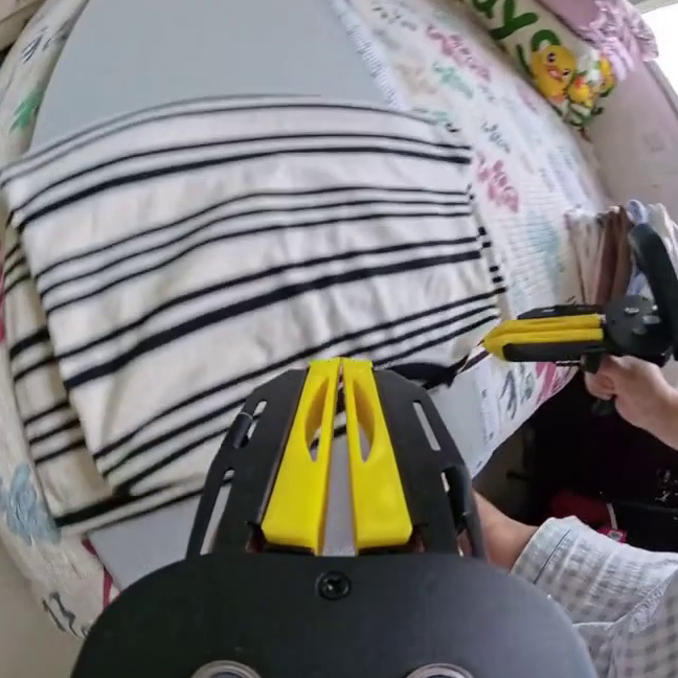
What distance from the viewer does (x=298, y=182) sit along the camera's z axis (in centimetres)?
22.8

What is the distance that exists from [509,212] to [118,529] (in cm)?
57.0

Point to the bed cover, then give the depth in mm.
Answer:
[526,157], 431 mm

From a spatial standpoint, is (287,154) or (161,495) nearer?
(161,495)

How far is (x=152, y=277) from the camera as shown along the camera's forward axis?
6.94 inches

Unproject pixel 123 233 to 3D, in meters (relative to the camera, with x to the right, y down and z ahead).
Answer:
(-0.152, -0.077, 0.169)

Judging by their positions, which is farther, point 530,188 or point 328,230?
point 530,188

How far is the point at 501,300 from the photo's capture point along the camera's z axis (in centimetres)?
33.3

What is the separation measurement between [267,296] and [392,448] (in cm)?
15.8

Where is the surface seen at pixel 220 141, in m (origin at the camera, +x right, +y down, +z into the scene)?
(-0.098, -0.165, 0.203)

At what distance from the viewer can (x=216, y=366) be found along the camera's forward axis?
189mm

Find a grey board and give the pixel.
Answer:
(191, 31)

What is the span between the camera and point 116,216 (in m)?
0.168

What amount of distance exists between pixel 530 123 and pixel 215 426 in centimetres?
81.7

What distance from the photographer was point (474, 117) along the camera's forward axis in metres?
0.373

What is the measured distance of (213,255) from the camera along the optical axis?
7.67 inches

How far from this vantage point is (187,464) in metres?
0.174

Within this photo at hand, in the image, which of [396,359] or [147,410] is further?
[396,359]

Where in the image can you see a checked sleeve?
(673, 596)

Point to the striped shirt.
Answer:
(254, 262)

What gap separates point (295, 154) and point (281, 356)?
176mm
